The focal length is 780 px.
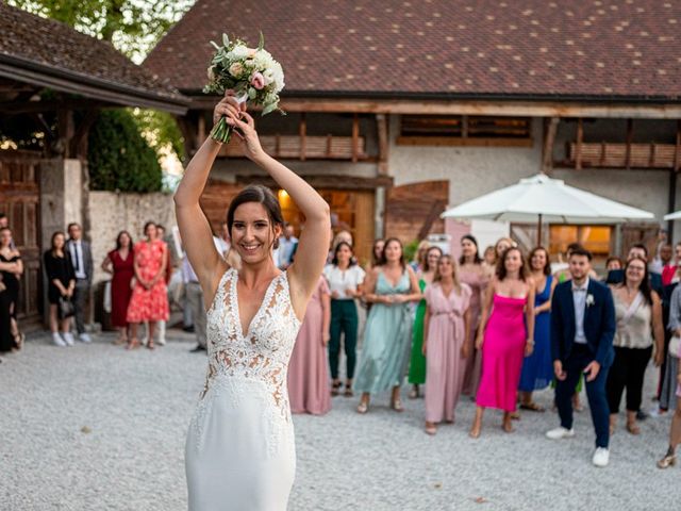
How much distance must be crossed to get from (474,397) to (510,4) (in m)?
14.7

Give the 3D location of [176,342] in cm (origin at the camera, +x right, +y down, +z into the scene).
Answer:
(-254, 134, 1209)

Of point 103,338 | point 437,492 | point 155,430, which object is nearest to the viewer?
point 437,492

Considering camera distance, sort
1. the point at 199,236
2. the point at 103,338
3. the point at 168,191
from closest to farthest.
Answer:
1. the point at 199,236
2. the point at 103,338
3. the point at 168,191

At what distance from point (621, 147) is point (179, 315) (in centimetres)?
1078

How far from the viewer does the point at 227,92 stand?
2826 millimetres

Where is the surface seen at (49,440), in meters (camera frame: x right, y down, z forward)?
(-2.52, 1.60, 6.77)

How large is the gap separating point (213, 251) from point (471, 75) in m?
16.2

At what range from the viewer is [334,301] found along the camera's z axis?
29.5ft

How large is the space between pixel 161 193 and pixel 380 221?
5.25m

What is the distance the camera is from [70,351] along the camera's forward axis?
10992 mm

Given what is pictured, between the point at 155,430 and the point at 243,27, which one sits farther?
the point at 243,27

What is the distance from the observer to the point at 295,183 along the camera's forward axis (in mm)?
2748

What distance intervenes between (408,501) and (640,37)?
17.5 meters

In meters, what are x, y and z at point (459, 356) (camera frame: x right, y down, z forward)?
(1.20, 1.02, 7.92)

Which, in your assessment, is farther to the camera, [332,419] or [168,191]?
[168,191]

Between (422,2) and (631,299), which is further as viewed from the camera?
(422,2)

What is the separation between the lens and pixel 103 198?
47.2ft

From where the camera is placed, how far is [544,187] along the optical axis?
9.70m

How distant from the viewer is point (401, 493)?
570cm

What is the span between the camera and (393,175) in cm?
1900

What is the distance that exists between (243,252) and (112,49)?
1289 centimetres

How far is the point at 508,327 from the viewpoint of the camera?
7562 mm
